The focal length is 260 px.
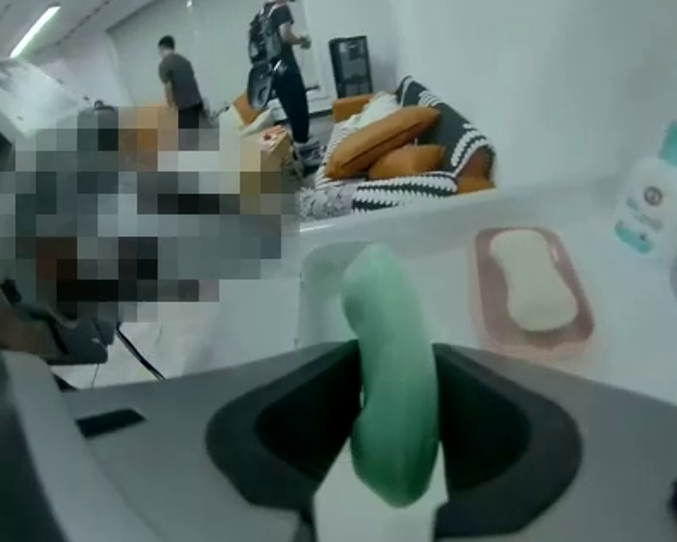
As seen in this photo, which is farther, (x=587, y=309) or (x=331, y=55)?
(x=331, y=55)

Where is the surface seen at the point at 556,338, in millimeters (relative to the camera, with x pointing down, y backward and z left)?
(54, -136, -141)

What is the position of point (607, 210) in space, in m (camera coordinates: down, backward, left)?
(-0.052, -0.179, -0.288)

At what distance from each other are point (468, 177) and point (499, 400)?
0.767m

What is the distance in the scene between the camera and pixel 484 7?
37.1 centimetres

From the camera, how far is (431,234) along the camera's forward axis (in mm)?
235

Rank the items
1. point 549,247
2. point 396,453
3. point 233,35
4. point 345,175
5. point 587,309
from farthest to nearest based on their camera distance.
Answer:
1. point 233,35
2. point 345,175
3. point 549,247
4. point 587,309
5. point 396,453

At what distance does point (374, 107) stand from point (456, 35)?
3.078 ft

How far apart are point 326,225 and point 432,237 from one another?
10.8 centimetres

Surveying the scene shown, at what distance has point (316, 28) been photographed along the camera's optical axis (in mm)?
2423

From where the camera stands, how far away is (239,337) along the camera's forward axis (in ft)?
0.701

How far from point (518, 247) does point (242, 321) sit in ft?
0.773

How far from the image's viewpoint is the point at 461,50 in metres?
0.597

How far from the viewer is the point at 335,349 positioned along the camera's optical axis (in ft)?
0.356

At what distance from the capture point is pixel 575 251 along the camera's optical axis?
0.177 meters

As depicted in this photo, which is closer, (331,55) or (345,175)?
(345,175)

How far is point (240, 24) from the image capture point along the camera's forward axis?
8.305ft

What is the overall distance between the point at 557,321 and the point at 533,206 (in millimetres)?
137

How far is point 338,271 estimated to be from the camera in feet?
0.757

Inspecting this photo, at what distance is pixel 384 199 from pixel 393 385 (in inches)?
25.08

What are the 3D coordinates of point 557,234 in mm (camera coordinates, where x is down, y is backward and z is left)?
(-27, -194, -213)

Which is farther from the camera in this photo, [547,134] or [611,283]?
[547,134]

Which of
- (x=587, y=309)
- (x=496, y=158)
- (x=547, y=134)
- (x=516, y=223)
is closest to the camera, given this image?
(x=587, y=309)
